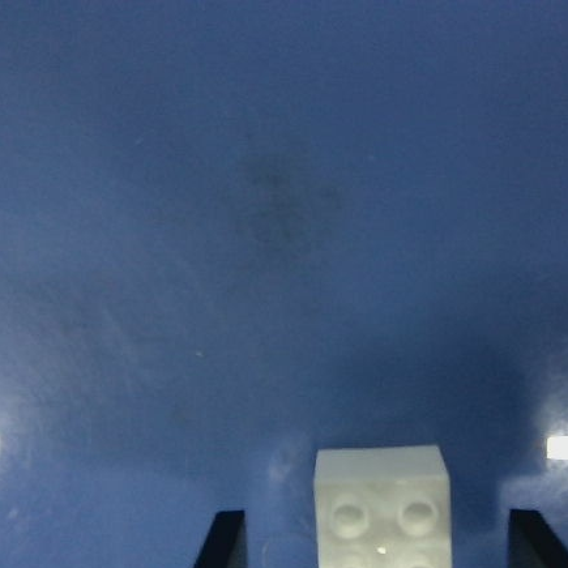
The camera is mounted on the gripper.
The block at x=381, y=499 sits 0.02 meters from the gripper's fingertips.
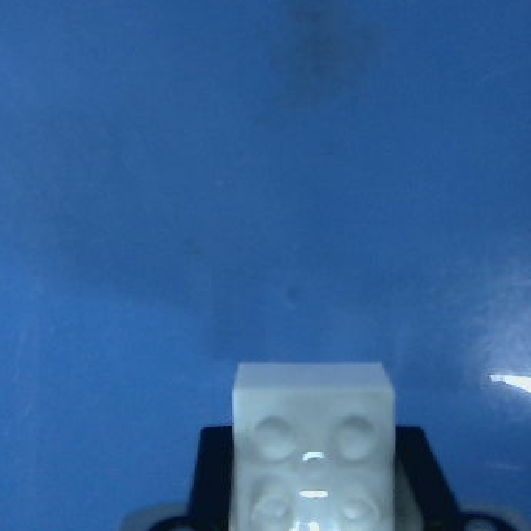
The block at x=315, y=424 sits 0.03 meters from the gripper's fingertips.
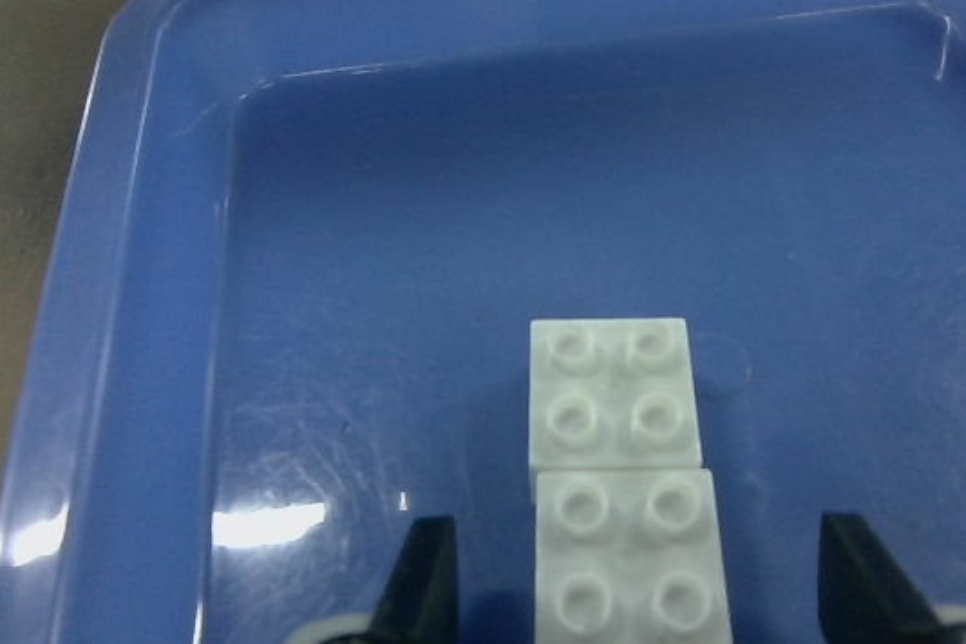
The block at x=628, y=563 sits 0.02 meters from the gripper's fingertips.
